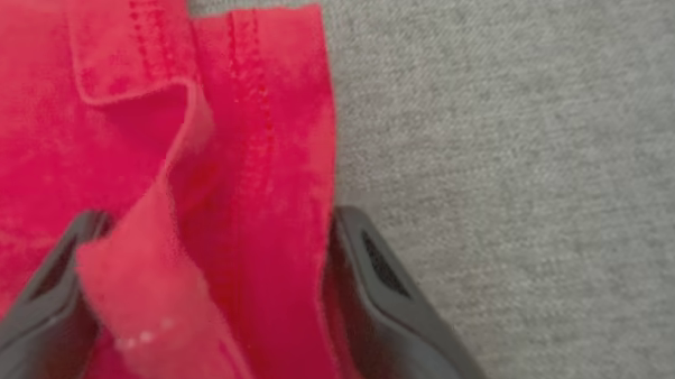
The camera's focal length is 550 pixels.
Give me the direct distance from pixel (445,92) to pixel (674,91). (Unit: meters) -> 0.040 m
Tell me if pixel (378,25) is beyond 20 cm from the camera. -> No
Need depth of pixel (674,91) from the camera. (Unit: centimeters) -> 11.2 cm
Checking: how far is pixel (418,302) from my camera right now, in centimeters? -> 8.7 cm
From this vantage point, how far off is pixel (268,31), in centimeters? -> 11.3 cm
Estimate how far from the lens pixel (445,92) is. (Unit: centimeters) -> 11.4 cm
